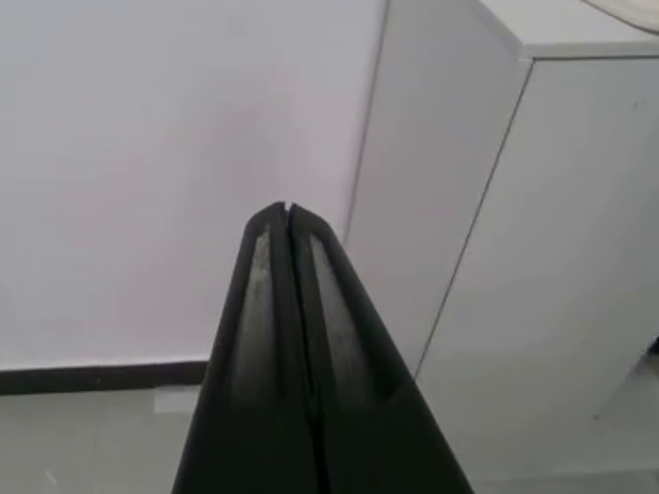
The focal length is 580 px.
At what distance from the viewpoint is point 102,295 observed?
0.815 metres

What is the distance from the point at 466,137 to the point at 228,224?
400 millimetres

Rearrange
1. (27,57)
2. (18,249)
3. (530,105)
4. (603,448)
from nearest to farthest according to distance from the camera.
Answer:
(530,105), (27,57), (18,249), (603,448)

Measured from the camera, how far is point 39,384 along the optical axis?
91.7 cm

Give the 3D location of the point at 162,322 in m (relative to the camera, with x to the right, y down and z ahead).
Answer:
(-0.260, 0.118, 0.880)

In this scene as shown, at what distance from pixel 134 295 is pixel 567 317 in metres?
0.565

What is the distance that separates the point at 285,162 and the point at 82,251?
0.300 meters

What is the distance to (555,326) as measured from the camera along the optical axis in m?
0.564

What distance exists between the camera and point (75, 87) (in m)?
0.592

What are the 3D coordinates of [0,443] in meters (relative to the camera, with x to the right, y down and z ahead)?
(-0.531, 0.320, 0.874)

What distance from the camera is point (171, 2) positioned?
0.558m

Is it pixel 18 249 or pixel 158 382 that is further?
pixel 158 382

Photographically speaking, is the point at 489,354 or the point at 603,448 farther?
the point at 603,448

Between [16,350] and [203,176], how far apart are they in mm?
452

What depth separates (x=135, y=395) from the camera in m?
0.969

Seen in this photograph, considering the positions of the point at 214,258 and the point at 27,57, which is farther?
the point at 214,258

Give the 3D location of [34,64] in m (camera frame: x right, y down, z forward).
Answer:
(-0.305, -0.189, 0.566)

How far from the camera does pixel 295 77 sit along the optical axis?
0.639 metres

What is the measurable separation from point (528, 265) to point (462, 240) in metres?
0.066

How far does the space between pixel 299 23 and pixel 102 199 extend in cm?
31.9

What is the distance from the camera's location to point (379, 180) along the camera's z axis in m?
0.659

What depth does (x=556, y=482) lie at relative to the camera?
0.951 meters

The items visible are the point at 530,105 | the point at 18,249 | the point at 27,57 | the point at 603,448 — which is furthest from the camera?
the point at 603,448
